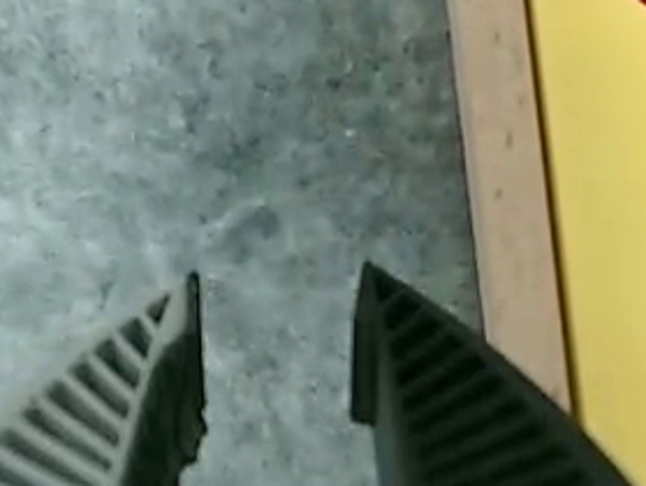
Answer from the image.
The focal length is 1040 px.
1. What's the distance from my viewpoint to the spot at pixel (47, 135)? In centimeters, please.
16.0 centimeters
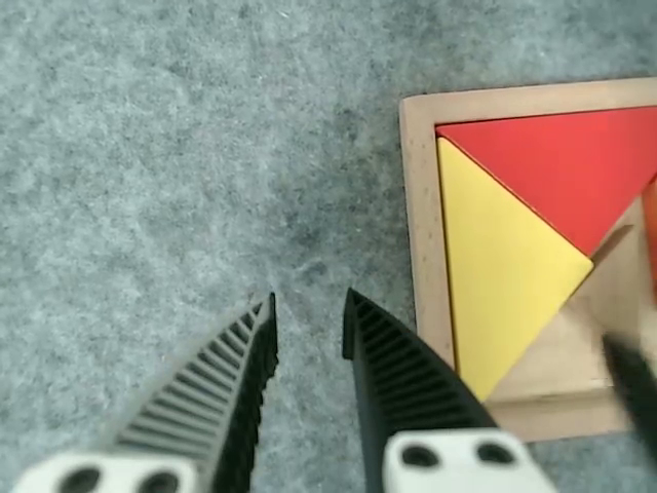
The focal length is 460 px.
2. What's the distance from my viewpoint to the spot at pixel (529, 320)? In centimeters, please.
15.8 centimeters
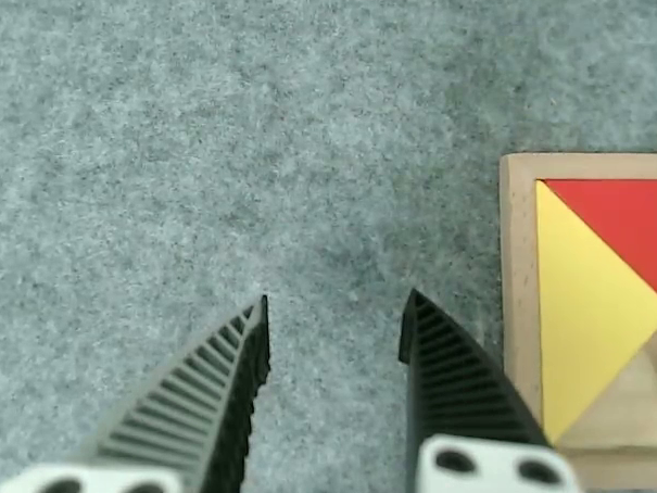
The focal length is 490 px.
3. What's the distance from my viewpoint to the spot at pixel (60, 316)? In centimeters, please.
17.7 centimeters
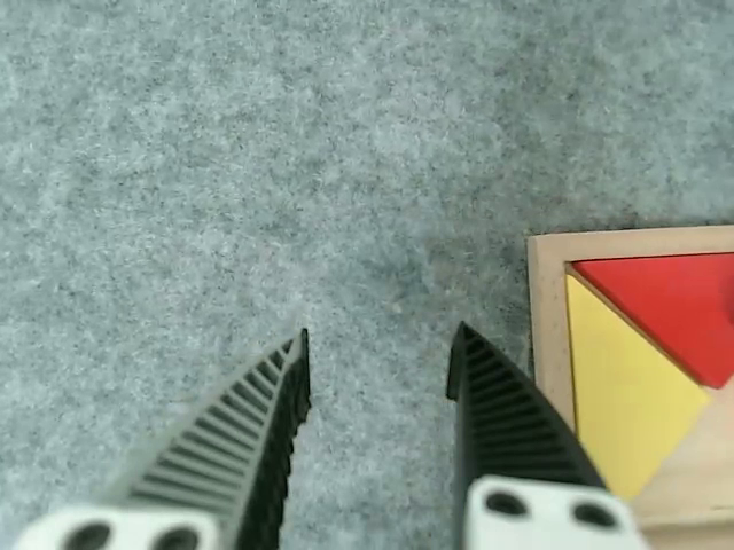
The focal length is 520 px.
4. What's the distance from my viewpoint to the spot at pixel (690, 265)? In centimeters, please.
18.5 centimeters
